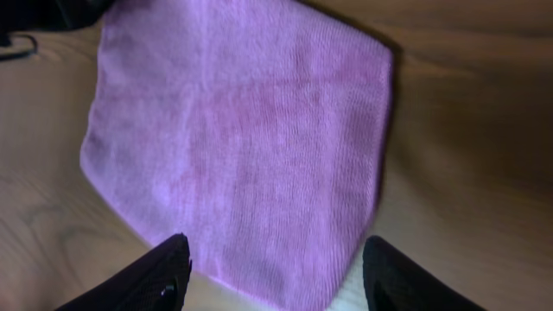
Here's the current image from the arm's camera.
1. what depth is the cloth at <242, 137> at
20.9 cm
2. Please verify whether the lens is less than 30 cm from pixel <454, 102>.
yep
3. Please tell me whether pixel <524, 124> or pixel <133, 197> is farther from the camera.
pixel <133, 197>
